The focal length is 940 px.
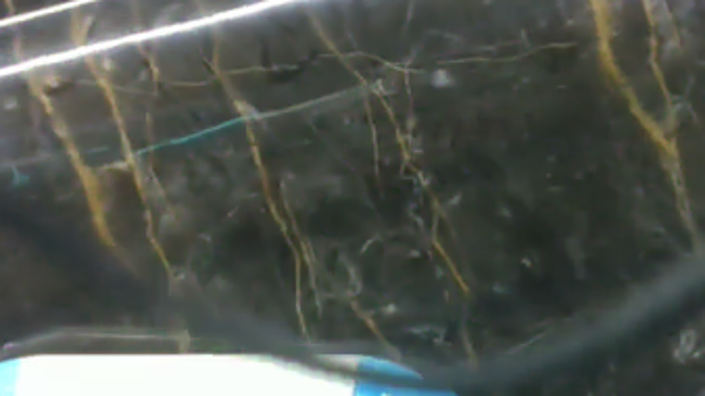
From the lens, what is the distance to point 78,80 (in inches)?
10.25

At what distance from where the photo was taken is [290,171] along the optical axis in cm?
26.0

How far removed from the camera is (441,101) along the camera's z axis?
0.836 ft

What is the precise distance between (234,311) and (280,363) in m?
0.02

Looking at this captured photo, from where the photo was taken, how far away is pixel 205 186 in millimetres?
261

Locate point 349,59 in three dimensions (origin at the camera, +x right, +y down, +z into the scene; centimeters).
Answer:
(-0.1, -3.8, 25.5)

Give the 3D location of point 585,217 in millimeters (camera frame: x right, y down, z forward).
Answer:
(64, 6, 257)

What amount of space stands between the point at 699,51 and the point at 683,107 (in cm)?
1.6

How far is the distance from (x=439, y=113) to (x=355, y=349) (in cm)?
7.0

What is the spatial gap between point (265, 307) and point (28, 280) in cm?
6.5

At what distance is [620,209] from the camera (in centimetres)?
25.6

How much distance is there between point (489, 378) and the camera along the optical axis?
0.27 meters

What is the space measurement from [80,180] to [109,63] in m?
0.03

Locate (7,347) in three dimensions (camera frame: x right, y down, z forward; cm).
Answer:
(-9.5, 4.1, 27.0)

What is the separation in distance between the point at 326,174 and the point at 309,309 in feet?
0.13

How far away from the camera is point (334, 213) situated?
261 millimetres

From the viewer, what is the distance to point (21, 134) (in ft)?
0.86

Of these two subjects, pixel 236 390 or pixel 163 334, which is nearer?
pixel 236 390

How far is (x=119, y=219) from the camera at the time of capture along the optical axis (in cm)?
26.4
